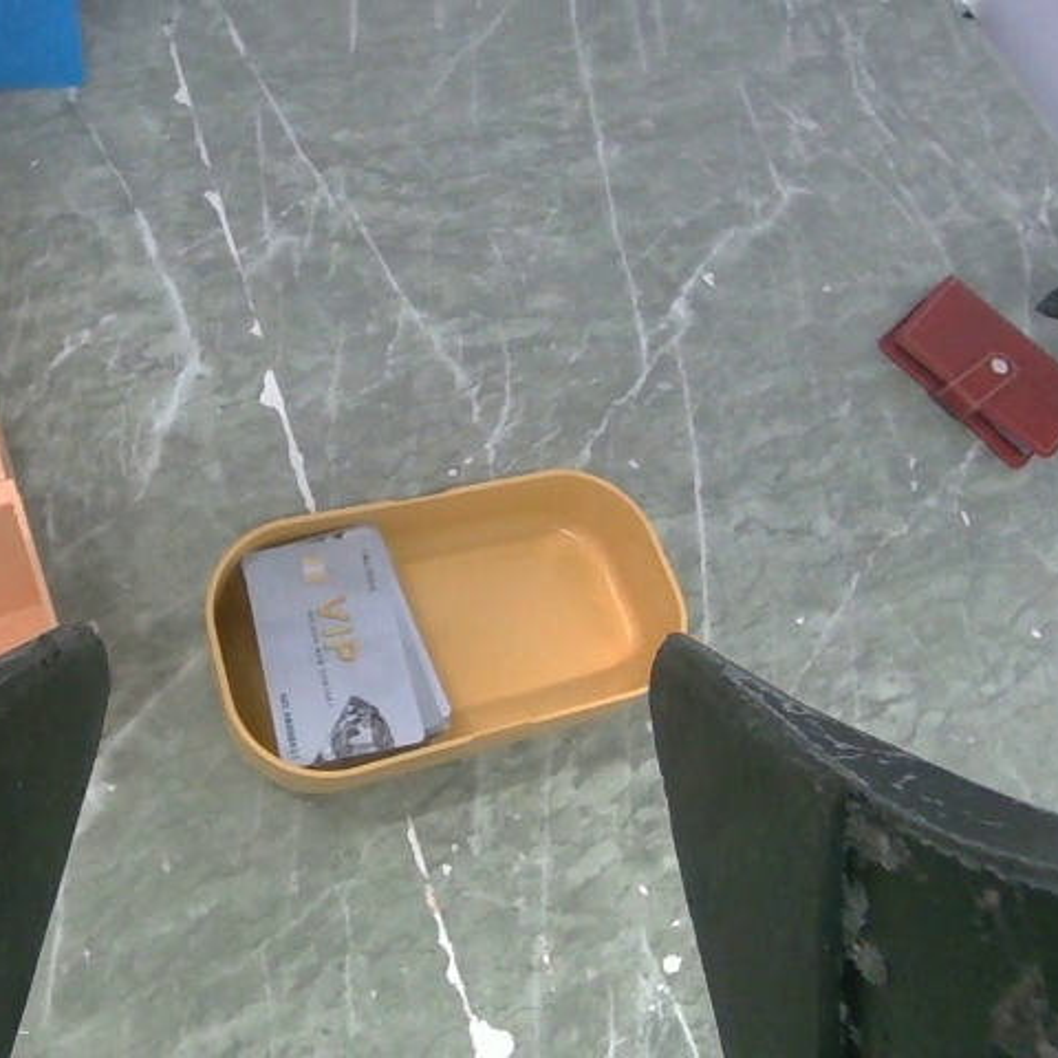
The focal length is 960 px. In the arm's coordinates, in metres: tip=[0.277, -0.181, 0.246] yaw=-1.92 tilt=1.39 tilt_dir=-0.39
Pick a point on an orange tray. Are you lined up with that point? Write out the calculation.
Orange tray: pixel (543, 589)
Spot straight below the gripper: (257, 876)
Gap right in the picture ≈ 0.116 m
Gap up in the picture ≈ 0.125 m
Picture right, in the arm's axes = (cos(yaw), sin(yaw)) = (cos(-1.92), sin(-1.92)) = (-0.342, -0.940)
Picture up, in the arm's axes = (-sin(yaw), cos(yaw)) = (0.940, -0.342)
Move = gap right · picture right + gap up · picture up = 0.116 · (-0.342, -0.940) + 0.125 · (0.940, -0.342) = (0.078, -0.152) m
Target = tip + move = (0.277, -0.181) + (0.078, -0.152) = (0.355, -0.333) m
Length of the move = √(0.078² + (-0.152)²) = 0.171 m
Lined up (within 0.02 m)? 0.171 ≥ 0.02, so no
